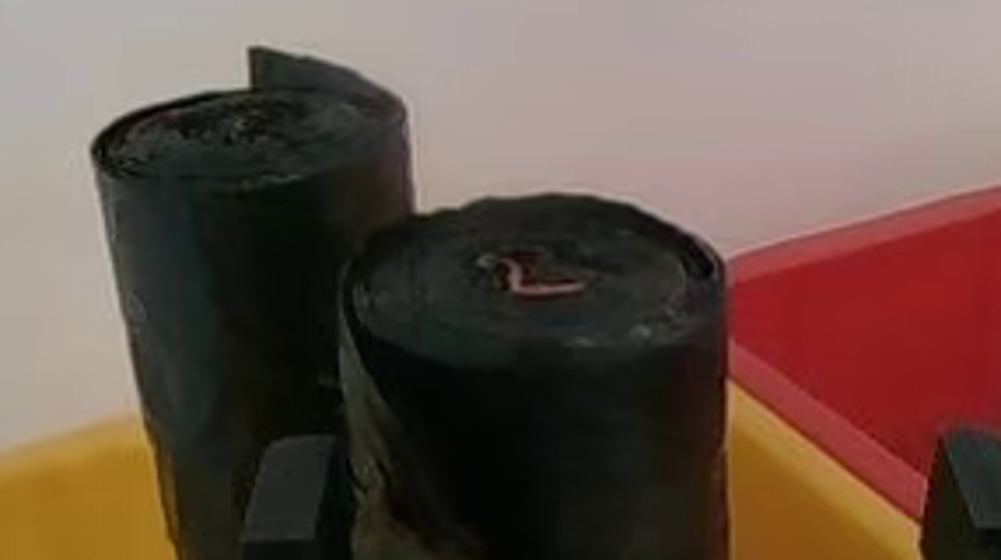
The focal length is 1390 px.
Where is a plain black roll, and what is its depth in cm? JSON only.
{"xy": [533, 344], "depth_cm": 15.2}
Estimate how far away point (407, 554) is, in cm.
16.4
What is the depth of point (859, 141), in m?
0.487
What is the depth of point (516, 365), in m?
0.150
